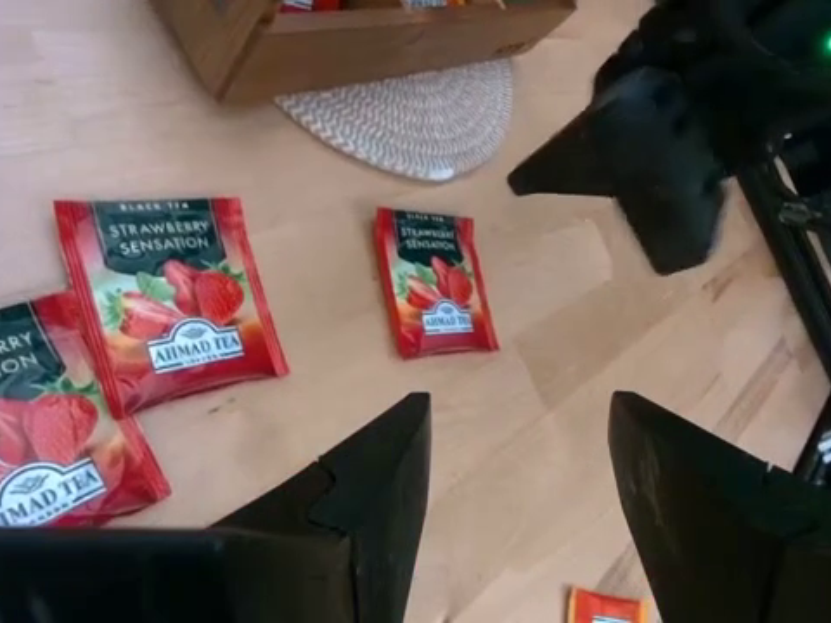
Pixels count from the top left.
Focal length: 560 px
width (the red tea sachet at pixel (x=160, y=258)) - 63 mm.
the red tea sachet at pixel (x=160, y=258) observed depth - 204 mm.
